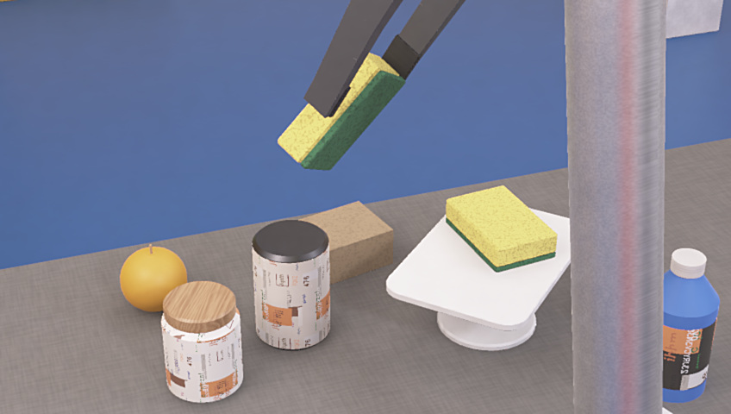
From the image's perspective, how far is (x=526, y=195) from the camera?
153.0cm

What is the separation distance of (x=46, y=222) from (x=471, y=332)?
1.594 metres

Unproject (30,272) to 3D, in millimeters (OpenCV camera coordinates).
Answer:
(-359, 70, 1386)

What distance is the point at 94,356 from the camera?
4.132ft

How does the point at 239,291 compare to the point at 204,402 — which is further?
the point at 239,291

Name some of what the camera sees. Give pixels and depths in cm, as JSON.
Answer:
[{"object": "jar", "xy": [202, 341], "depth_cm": 115.6}, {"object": "bottle", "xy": [687, 326], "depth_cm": 115.7}]

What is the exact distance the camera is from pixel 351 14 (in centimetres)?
86.9

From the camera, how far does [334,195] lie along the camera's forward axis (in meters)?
2.776

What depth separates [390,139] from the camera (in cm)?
299.7

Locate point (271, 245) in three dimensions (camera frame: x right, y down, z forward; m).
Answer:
(-0.089, 0.036, 1.229)

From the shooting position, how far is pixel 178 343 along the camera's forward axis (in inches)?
45.75

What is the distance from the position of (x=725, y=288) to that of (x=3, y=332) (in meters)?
0.745

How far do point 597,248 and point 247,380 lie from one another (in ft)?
1.739

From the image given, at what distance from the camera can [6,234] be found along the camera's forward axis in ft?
8.651

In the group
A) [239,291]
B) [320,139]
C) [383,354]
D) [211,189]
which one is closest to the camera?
[320,139]

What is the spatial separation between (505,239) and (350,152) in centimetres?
171.7

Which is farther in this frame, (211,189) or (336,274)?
(211,189)

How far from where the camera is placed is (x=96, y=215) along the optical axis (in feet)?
8.865
